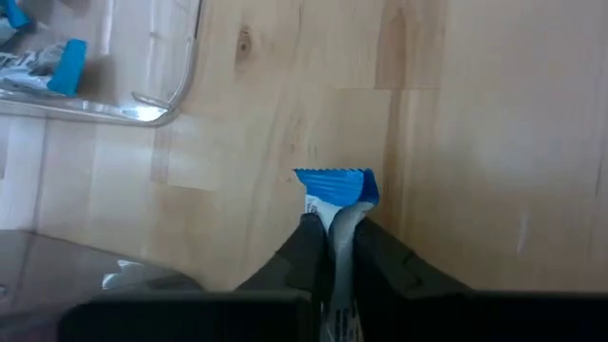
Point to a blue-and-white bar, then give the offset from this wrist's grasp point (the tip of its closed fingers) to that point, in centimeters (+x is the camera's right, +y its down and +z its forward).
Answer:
[337,188], offset (0.0, -1.4, -1.2)

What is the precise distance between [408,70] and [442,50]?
12 mm

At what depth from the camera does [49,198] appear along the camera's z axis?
179 mm

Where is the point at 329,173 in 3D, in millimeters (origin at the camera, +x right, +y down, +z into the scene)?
(7, 0, 101)

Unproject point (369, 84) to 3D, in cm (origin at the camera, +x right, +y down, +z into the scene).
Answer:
(2.3, -3.3, 11.3)

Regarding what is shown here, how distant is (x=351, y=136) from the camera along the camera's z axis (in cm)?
11.5

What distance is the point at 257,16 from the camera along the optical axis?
0.13 metres

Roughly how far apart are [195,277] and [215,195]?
0.04 m

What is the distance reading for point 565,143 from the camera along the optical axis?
0.298 feet

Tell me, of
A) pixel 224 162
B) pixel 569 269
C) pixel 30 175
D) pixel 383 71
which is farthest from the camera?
pixel 30 175

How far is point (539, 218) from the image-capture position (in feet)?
0.30

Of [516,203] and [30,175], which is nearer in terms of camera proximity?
[516,203]

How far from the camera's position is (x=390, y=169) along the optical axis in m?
0.11

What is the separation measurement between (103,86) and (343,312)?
17.0 centimetres

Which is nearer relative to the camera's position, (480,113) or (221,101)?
(480,113)

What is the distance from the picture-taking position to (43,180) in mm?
182

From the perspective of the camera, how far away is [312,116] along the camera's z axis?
0.397 ft

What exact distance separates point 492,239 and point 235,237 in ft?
0.31

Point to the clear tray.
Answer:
(181,90)
